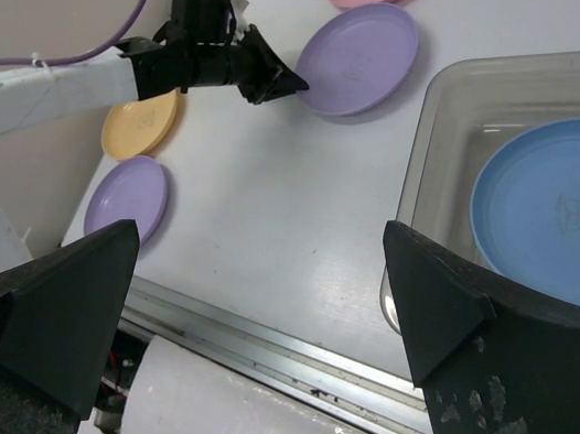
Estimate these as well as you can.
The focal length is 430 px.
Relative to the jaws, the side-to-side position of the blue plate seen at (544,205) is 0.276 m right.
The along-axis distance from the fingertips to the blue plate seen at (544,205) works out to 0.176 m.
